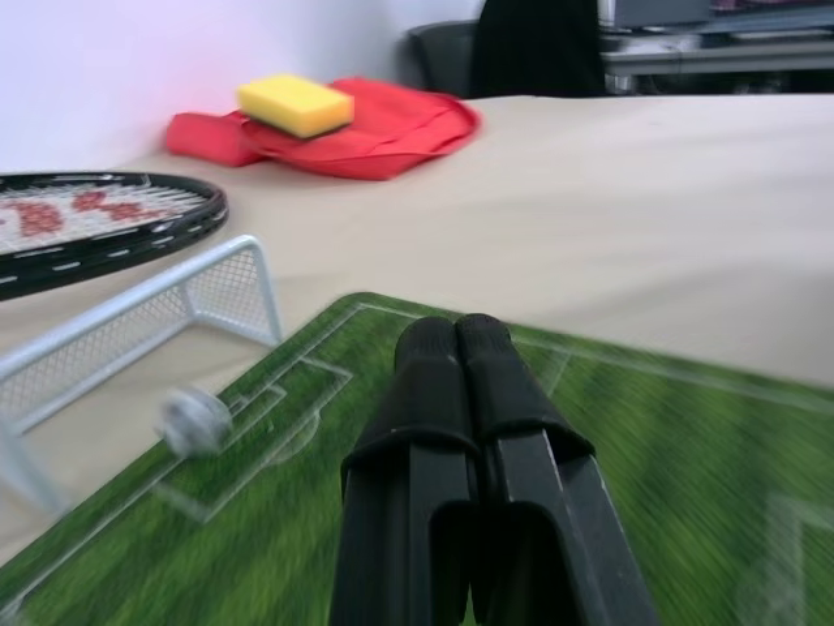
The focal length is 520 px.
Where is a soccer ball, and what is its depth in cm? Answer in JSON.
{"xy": [196, 427], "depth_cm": 18.1}
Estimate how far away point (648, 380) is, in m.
0.189
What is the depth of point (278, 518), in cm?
15.0
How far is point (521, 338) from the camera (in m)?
0.220
